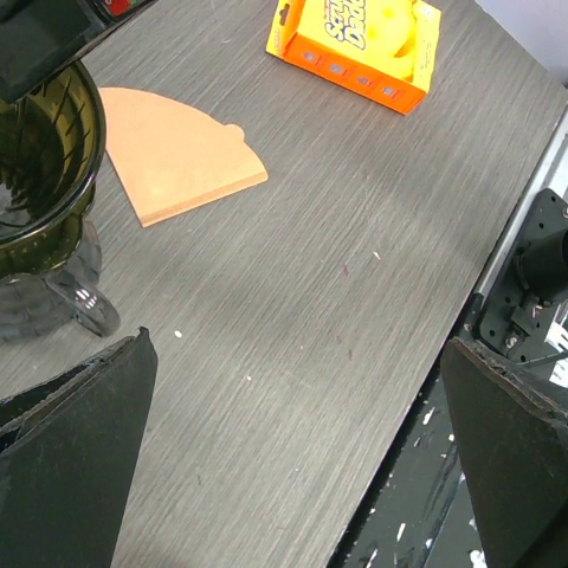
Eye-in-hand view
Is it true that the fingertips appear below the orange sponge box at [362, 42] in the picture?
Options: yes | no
yes
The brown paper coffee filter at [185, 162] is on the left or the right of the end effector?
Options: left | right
left
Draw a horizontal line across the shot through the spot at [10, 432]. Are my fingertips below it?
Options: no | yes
no
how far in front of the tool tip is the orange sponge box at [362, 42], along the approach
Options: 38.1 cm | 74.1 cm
38.1 cm
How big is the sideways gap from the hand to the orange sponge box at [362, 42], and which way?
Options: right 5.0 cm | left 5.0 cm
right 5.0 cm
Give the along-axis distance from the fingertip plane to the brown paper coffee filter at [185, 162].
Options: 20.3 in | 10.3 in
10.3 in
